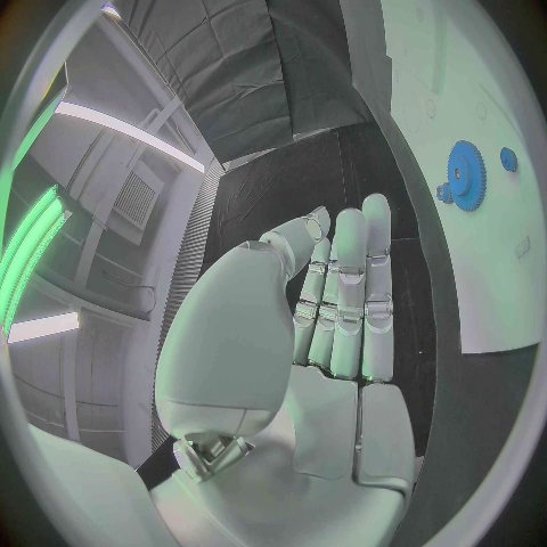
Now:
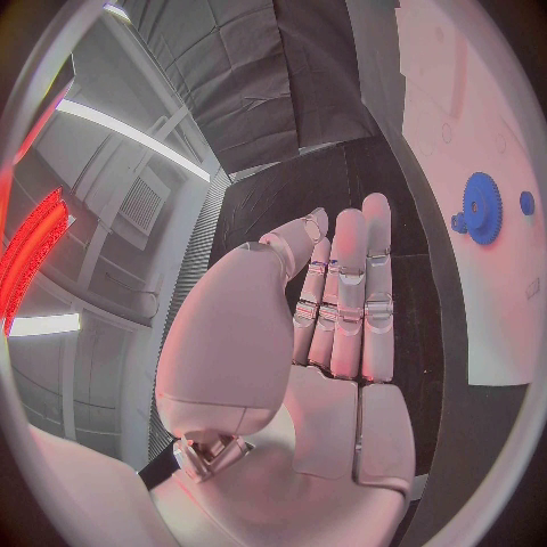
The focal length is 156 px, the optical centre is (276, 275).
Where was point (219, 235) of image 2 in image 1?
[214, 225]
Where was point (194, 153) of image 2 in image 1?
[187, 144]
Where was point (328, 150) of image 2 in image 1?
[322, 137]
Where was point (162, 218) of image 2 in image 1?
[157, 211]
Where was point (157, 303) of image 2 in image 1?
[155, 297]
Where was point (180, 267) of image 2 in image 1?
[176, 259]
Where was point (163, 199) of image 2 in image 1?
[157, 193]
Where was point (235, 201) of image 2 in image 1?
[229, 190]
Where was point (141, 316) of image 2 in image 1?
[139, 310]
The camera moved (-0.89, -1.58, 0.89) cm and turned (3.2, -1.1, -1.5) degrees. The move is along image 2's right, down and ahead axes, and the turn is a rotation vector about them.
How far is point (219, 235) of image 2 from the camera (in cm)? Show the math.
In image 1: (214, 225)
Lens distortion: too large to triangulate
Depth ≈ 139.9 cm
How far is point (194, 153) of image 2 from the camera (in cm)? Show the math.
In image 1: (187, 144)
Lens distortion: too large to triangulate
Depth ≈ 220.9 cm
